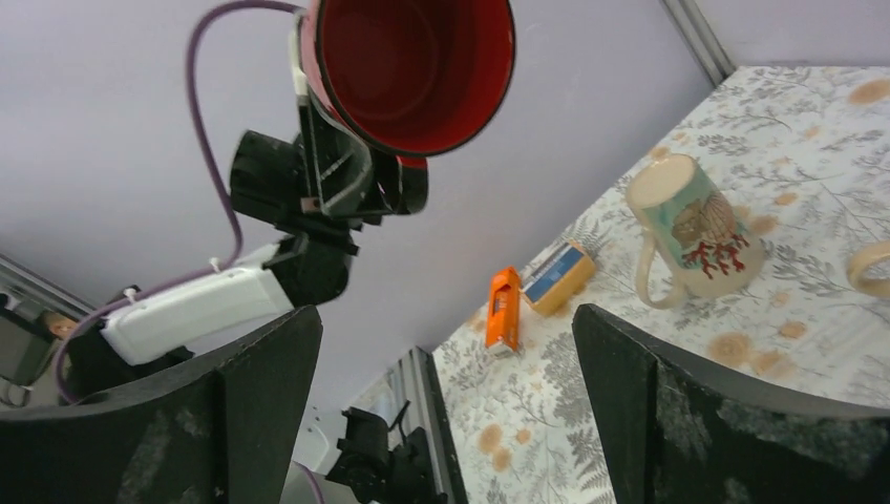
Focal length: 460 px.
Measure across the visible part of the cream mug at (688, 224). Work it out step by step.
Physical size ≈ 15.8 cm
Edge pixels: (672, 154), (706, 297)
Size in pixels = √((706 − 672)² + (297 − 154)²) = 147 px
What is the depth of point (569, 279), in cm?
64.3
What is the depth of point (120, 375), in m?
0.44
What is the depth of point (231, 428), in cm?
8.9
